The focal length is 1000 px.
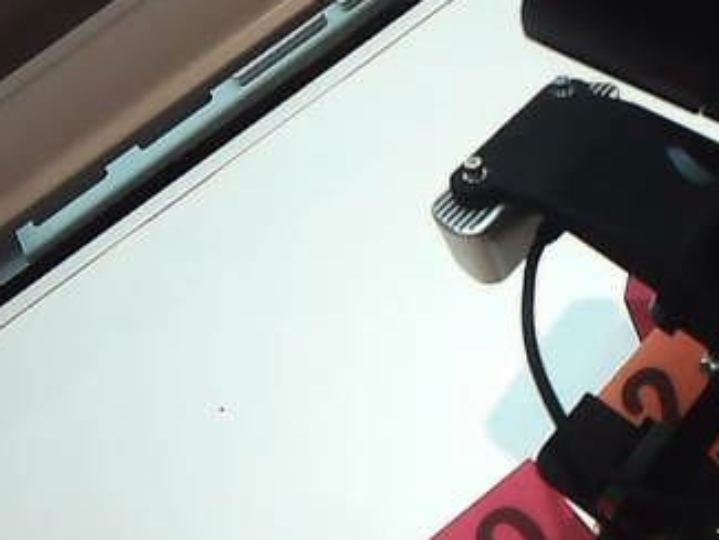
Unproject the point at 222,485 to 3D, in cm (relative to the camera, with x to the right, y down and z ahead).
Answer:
(-6.3, 10.0, 47.2)

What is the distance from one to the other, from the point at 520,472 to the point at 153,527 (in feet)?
0.657

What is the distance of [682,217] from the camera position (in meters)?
0.258

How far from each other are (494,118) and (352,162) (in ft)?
0.268

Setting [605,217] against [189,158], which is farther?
[189,158]

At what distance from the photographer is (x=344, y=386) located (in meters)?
0.474

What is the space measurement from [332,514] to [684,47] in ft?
0.982

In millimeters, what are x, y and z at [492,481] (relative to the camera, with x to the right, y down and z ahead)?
(55, 88, 412)

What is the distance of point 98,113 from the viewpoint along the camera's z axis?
66.7cm

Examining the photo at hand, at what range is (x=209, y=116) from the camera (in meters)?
0.637

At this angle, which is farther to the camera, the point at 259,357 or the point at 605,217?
the point at 259,357

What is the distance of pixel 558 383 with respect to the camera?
424 mm

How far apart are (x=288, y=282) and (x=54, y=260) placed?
0.543 feet

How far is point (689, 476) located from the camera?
0.789ft

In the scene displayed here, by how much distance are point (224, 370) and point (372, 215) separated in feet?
0.358

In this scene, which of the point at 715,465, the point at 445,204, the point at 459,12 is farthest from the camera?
the point at 459,12

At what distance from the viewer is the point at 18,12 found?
64.0cm

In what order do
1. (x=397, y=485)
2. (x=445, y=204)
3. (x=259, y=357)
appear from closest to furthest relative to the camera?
(x=445, y=204) < (x=397, y=485) < (x=259, y=357)

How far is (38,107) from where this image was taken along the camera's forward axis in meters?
0.651

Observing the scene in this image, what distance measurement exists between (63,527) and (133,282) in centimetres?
14.2

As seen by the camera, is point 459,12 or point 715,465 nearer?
point 715,465

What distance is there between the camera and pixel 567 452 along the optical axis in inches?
10.23

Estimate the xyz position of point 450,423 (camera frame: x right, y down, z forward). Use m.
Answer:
(0.039, 0.067, 0.437)
